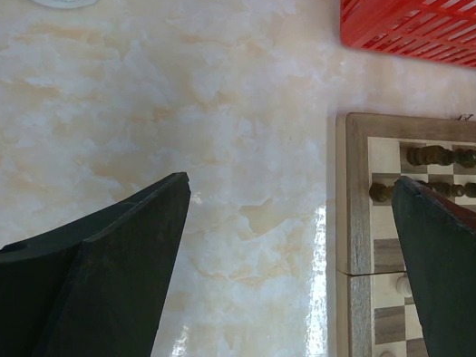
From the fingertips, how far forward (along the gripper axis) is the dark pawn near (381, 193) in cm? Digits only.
8.5

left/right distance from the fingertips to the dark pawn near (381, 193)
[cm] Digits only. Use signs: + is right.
+8.3

